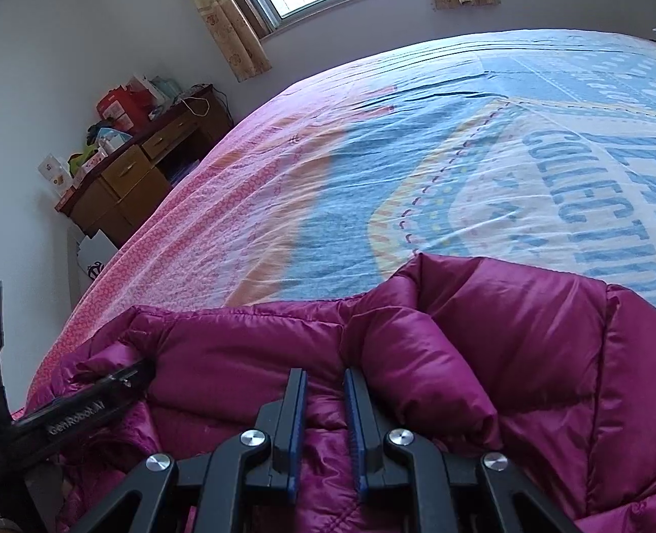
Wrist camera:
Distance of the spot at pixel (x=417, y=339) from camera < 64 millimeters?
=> no
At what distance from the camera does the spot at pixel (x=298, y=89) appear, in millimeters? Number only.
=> 774
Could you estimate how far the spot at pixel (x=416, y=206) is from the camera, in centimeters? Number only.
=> 19.3
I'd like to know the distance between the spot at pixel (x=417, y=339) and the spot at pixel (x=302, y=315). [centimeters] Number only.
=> 5.4
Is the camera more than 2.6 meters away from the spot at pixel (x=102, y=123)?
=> no
